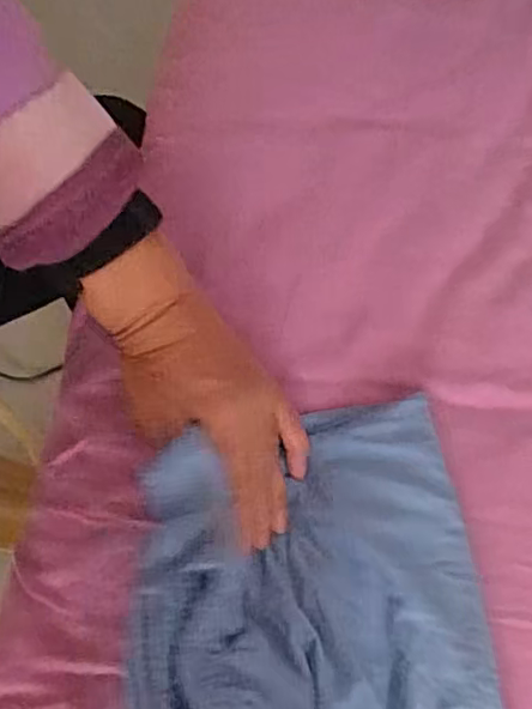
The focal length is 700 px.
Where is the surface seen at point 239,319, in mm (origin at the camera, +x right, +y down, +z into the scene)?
(-17, -23, 453)

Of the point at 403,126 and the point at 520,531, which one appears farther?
the point at 403,126

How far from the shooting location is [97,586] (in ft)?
1.35

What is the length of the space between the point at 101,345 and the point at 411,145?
0.26 metres

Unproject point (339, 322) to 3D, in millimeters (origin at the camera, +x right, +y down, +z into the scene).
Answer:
(49, -21, 456)

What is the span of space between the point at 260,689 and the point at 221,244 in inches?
10.47

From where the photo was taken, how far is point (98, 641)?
399 mm

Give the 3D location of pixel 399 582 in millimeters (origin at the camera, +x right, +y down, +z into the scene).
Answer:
(76, 129, 394)

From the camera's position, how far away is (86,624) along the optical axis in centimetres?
40.4

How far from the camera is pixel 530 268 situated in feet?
1.55

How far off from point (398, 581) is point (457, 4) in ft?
1.39

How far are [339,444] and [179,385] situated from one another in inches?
4.46

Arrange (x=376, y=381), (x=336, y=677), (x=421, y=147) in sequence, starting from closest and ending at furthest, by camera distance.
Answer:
(x=336, y=677), (x=376, y=381), (x=421, y=147)

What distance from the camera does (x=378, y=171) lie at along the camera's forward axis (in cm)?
48.7

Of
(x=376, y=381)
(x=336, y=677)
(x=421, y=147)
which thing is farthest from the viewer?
(x=421, y=147)

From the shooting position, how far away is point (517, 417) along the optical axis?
439 millimetres

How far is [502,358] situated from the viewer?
0.45 meters

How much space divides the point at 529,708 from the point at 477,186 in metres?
0.33

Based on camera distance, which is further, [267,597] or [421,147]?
[421,147]

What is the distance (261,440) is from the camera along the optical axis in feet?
1.31

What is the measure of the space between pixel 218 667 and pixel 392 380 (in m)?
0.20

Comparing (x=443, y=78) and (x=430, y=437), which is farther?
(x=443, y=78)

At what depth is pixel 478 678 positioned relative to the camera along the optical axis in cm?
37.7
